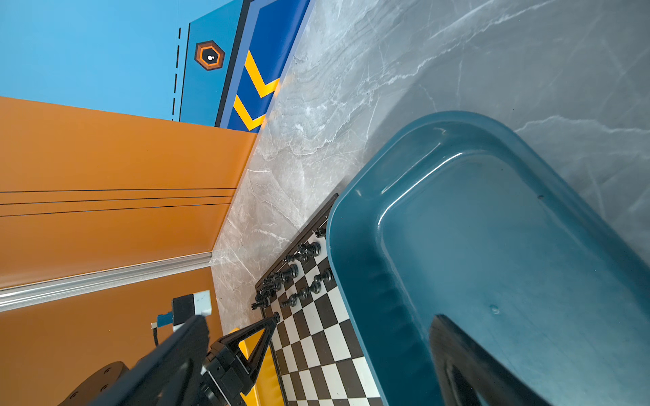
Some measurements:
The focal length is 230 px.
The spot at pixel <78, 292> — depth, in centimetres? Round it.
I'd estimate 70 cm.
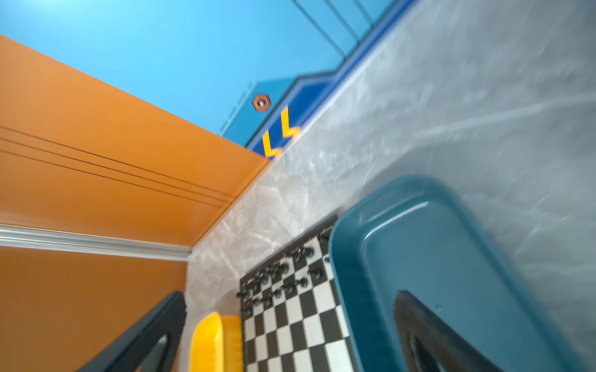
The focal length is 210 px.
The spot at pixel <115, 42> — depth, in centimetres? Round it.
I'd estimate 35 cm.
